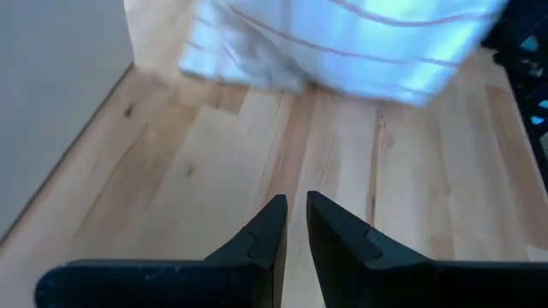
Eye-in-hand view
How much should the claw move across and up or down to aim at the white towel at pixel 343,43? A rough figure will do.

Right 0.06 metres / up 0.07 metres

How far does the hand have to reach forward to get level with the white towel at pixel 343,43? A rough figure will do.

0.24 metres

